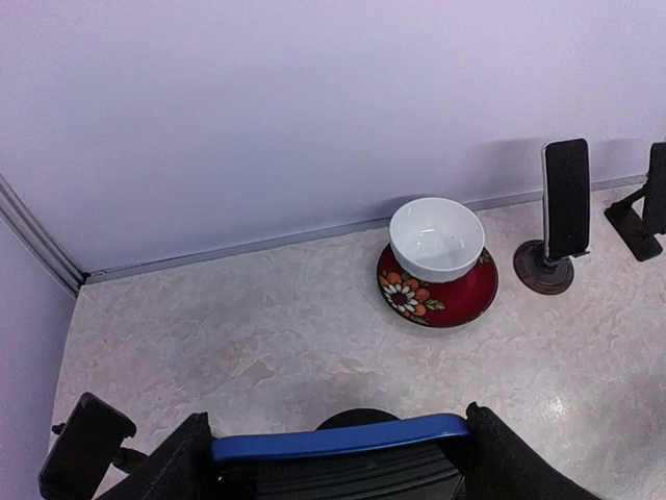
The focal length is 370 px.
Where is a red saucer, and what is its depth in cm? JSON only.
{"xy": [431, 304], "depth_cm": 44.5}
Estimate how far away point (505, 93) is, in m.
0.42
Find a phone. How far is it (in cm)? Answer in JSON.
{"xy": [565, 156], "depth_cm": 35.4}
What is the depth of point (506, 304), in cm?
43.8
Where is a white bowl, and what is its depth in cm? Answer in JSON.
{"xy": [438, 236], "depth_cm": 47.6}
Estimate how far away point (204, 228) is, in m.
0.54
